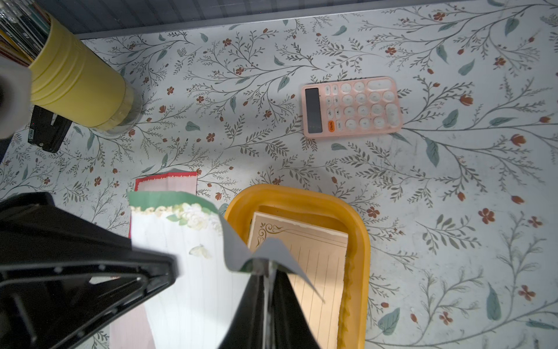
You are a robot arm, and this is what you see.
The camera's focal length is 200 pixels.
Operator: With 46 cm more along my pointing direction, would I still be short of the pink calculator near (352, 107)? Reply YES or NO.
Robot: NO
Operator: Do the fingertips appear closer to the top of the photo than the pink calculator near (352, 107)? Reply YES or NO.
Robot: NO.
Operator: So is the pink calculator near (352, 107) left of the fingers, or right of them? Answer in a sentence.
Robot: To bring the tool in line with the pink calculator near (352, 107), nudge it right.
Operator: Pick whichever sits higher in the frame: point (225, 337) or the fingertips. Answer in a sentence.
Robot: In the frame, the fingertips appear higher than point (225, 337).
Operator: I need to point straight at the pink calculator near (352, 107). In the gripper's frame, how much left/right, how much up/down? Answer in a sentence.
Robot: The alignment correction needed for the pink calculator near (352, 107) in the gripper's own frame is 12.2 cm right and 3.6 cm up.
